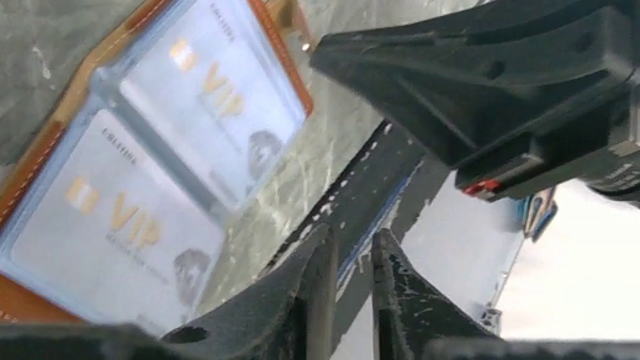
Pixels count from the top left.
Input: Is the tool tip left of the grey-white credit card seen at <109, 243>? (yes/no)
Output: No.
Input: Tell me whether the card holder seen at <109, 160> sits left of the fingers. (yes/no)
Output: Yes.
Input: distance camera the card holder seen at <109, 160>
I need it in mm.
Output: 174mm.
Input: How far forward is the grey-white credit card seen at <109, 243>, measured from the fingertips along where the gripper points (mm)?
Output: 10mm.
